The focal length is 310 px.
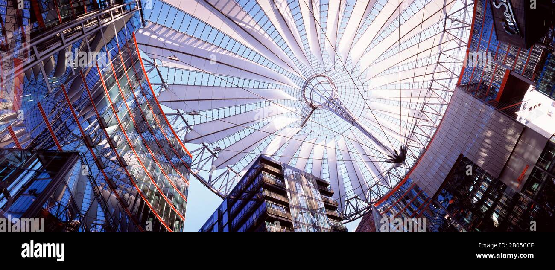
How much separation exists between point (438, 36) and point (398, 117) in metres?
11.1

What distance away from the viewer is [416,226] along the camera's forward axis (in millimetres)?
32781

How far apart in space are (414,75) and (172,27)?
2386 cm

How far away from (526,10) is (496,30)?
558 cm

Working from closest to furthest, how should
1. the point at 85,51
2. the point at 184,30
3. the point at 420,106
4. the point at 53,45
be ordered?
1. the point at 53,45
2. the point at 85,51
3. the point at 184,30
4. the point at 420,106

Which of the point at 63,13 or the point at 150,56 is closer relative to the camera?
the point at 63,13

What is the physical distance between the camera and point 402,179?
118 ft

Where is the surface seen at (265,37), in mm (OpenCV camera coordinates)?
(-1124, -9030, 28547)

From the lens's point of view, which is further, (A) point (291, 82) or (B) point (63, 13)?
(A) point (291, 82)

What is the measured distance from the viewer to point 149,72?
3084cm

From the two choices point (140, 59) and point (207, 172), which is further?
point (207, 172)

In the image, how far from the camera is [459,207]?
95.7ft

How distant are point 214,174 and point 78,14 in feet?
94.5

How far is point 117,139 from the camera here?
23406mm

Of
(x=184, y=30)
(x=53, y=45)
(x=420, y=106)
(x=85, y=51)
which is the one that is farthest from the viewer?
(x=420, y=106)

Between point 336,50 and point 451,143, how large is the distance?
1416 centimetres

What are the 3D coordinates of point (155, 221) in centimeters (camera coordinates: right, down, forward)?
(-1022, 720, 2581)

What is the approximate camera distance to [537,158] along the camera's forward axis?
21.8m

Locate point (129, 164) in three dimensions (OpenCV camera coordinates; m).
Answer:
(-11.67, 2.36, 24.38)

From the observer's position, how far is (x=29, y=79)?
12367 millimetres

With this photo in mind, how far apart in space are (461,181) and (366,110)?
45.2ft

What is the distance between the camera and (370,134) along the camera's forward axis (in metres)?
27.0

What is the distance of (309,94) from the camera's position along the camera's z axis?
1566 inches
